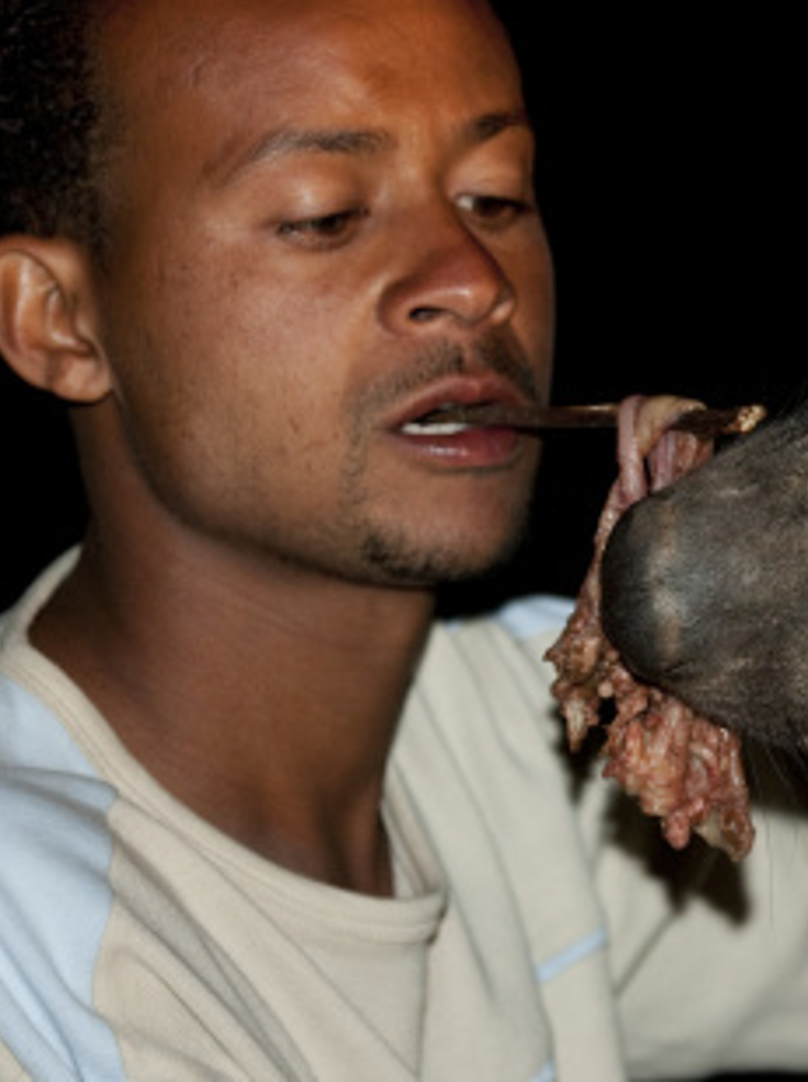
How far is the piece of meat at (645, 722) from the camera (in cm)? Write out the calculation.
Edge pixels: (688, 409), (732, 860)
Actual size ≈ 13.9 cm
Apparent size = √((732 - 688)² + (860 - 409)²) = 453 px
Focal length ≈ 3790 px
Distance from the camera = focal length · actual size / apparent size = 3790 · 13.9 / 453 = 116.3 cm
